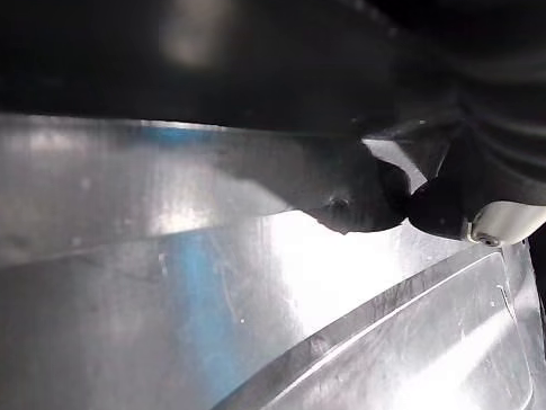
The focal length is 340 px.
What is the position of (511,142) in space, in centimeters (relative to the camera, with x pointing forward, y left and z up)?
(6.4, -4.7, 1.3)

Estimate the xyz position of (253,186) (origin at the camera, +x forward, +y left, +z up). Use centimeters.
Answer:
(9.8, 0.5, 0.5)

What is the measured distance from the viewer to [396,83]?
9.8 centimetres

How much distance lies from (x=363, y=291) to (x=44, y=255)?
0.092 metres

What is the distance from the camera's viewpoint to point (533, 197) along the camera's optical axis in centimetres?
7.8

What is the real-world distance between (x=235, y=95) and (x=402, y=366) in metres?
0.092

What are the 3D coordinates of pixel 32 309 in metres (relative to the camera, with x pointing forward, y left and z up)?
(0.097, 0.064, -0.028)

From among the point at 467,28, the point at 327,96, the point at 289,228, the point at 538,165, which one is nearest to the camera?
the point at 467,28

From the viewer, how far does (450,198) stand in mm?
105

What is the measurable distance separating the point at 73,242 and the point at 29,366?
3.3cm

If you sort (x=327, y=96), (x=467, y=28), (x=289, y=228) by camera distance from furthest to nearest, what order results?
(x=327, y=96) > (x=289, y=228) > (x=467, y=28)

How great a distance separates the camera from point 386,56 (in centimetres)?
8.3

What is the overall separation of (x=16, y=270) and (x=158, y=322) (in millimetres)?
50

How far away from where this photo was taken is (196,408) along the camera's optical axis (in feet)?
0.273

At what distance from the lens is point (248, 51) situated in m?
0.075

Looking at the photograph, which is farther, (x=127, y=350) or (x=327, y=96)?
(x=327, y=96)

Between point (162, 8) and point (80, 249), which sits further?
point (80, 249)

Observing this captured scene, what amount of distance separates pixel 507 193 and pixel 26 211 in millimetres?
133

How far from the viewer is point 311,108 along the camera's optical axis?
121mm

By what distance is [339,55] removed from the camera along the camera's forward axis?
84 mm

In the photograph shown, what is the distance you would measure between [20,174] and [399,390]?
0.374ft

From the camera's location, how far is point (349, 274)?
92 mm
